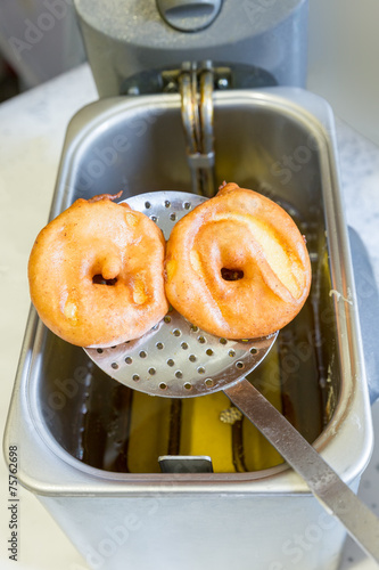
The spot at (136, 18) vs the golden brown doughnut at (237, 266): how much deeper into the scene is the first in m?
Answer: Roughly 0.081 m.
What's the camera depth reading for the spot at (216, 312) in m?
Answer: Roughly 0.447 m.
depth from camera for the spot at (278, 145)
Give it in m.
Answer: Roughly 0.567 m.
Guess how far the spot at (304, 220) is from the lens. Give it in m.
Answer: Roughly 0.579 m.
